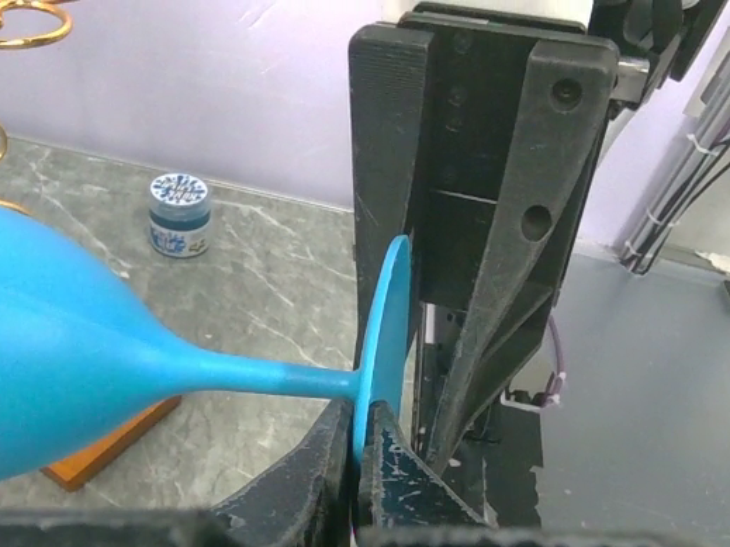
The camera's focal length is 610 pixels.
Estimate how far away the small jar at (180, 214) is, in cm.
65.4
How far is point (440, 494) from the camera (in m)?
0.090
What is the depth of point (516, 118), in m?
0.172
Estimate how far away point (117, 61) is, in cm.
73.9
